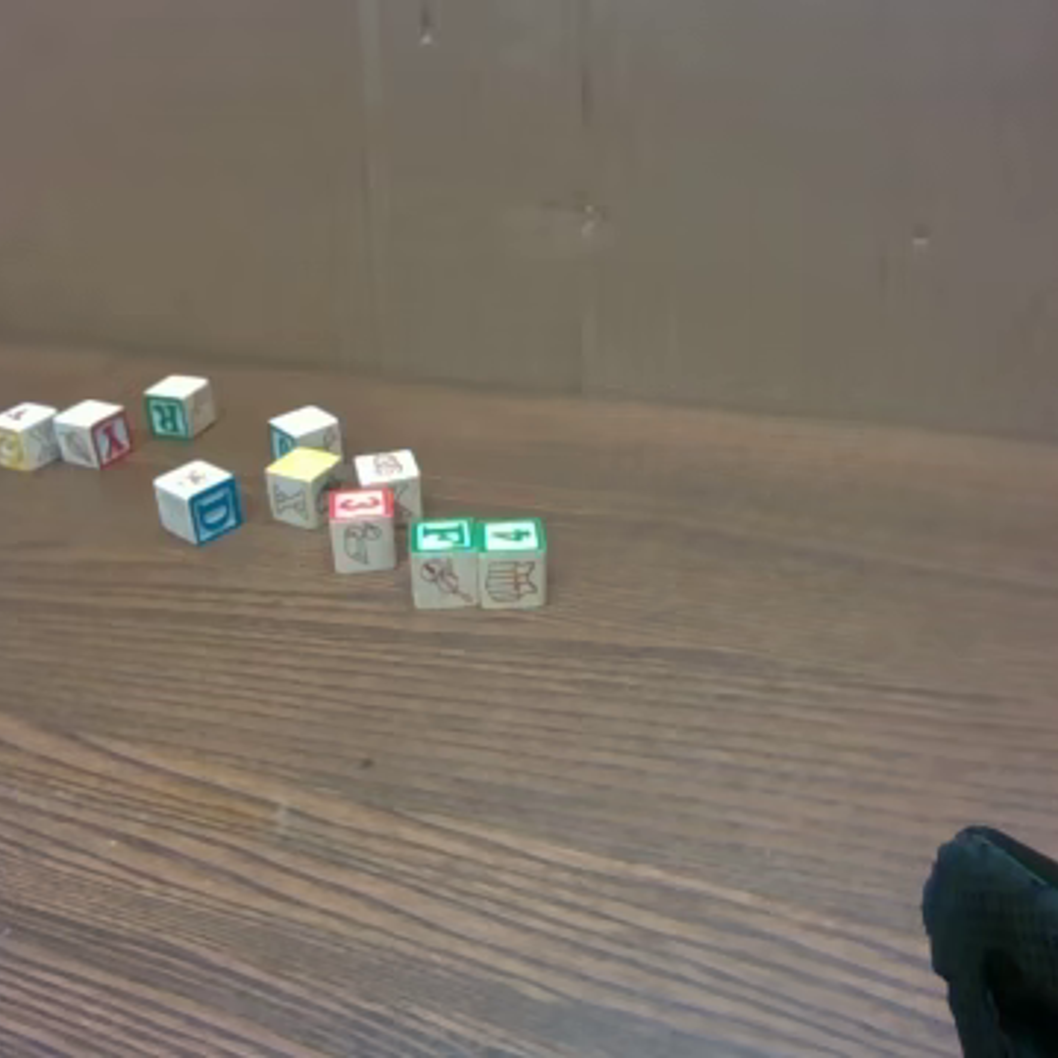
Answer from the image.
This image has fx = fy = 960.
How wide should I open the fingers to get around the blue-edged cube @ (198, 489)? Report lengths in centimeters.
roughly 4.2 cm

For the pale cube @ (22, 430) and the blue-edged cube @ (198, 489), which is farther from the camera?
the pale cube

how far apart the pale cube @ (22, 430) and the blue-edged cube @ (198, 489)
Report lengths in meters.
roughly 0.151 m

